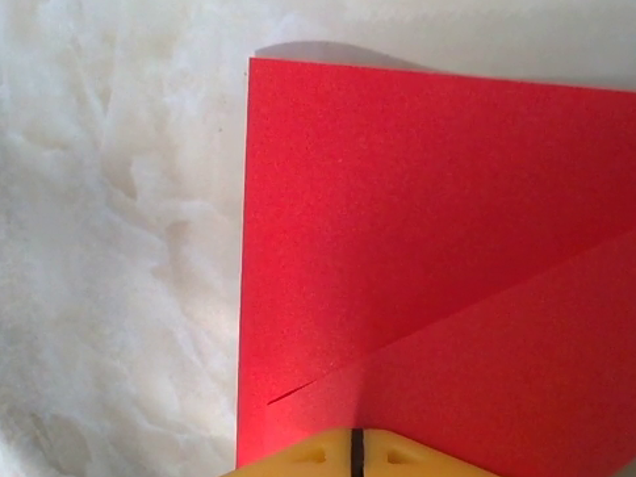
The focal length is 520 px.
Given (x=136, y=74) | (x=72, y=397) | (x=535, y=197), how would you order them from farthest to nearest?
(x=72, y=397) → (x=136, y=74) → (x=535, y=197)

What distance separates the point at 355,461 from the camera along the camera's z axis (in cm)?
7.6

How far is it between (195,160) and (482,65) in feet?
0.20

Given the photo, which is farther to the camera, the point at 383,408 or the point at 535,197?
the point at 383,408

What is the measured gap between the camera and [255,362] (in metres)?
0.10

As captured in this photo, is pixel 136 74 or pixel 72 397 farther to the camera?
pixel 72 397

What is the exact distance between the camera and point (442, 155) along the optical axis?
0.230 feet

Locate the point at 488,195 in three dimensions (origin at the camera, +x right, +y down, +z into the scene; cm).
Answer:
(2.2, -0.6, 6.7)

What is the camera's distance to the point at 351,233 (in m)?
0.08

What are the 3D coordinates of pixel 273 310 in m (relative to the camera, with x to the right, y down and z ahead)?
(-0.008, 0.014, 0.097)

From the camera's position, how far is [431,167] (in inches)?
2.81

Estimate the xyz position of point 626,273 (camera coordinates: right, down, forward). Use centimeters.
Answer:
(3.7, 0.4, 5.9)

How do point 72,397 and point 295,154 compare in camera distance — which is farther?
point 72,397

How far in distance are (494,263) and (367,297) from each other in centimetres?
2.2

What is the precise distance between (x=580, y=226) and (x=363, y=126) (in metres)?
0.03

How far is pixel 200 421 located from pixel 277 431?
1.19 inches

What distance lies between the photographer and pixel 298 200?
0.09 meters

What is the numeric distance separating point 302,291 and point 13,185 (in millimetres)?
113

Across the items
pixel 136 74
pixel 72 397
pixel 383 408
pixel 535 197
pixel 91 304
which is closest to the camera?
pixel 535 197

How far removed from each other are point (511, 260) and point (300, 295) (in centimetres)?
3.9

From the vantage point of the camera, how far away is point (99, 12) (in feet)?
0.38

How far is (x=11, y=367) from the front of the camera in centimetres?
19.3

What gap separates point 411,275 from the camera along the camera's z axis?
7.7 centimetres
